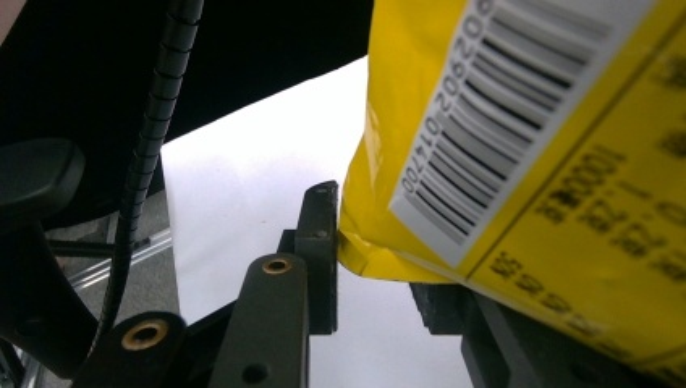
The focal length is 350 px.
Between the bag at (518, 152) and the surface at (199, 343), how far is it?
Approximately 62 millimetres
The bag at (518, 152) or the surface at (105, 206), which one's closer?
The bag at (518, 152)
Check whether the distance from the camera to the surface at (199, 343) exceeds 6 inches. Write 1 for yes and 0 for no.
0
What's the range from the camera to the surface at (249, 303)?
Approximately 63 millimetres
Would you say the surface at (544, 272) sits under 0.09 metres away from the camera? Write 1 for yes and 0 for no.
1
